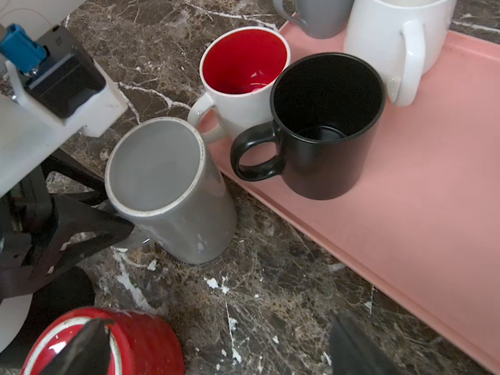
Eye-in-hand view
To look directly at the black mug, should a person sharing the camera's viewpoint turn right or left?
Answer:
Right.
Which side should I shove the black mug from, left or right, so it slides out of the frame across the closer side edge?
Answer:
Left.
